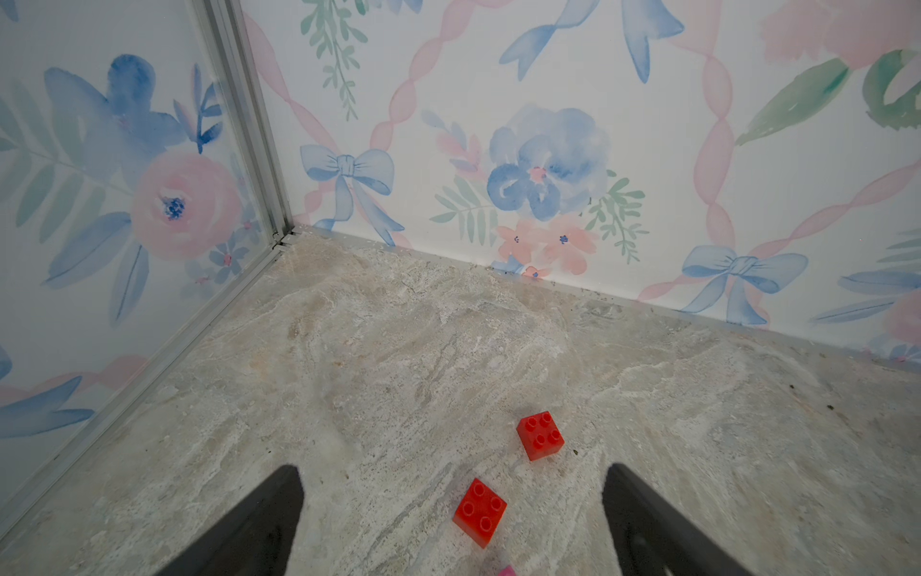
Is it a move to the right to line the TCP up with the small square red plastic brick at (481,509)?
yes
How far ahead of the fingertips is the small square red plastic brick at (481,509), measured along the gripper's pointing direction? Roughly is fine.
9 cm
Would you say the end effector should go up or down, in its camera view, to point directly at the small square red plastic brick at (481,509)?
down
